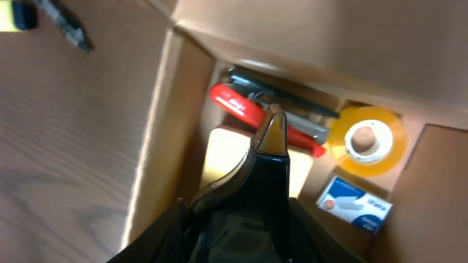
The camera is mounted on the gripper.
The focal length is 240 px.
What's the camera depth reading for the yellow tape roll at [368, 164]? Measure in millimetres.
approximately 187 millimetres
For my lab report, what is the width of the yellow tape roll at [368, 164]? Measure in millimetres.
approximately 58 millimetres
